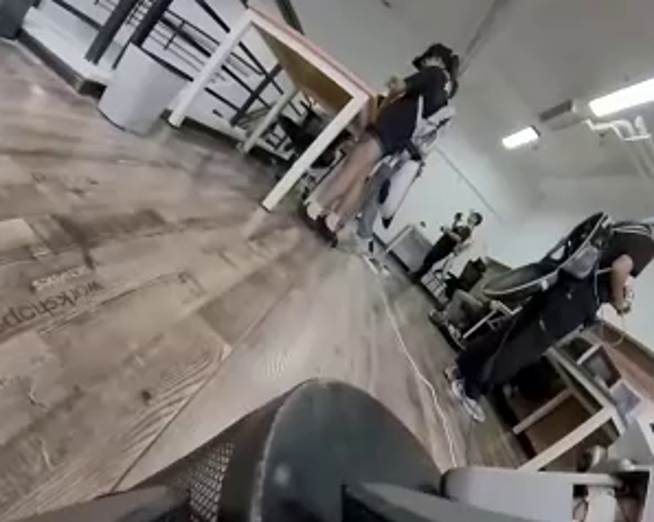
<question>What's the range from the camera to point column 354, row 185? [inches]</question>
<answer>87.3 in</answer>
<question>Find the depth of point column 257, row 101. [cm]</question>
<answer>300.2 cm</answer>
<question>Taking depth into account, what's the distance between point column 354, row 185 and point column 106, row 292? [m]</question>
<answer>1.929 m</answer>
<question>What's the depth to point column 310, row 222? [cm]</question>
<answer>235.1 cm</answer>
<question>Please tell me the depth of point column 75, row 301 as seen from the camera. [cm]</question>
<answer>38.0 cm</answer>
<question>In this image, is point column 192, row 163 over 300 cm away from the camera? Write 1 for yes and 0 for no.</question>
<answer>0</answer>
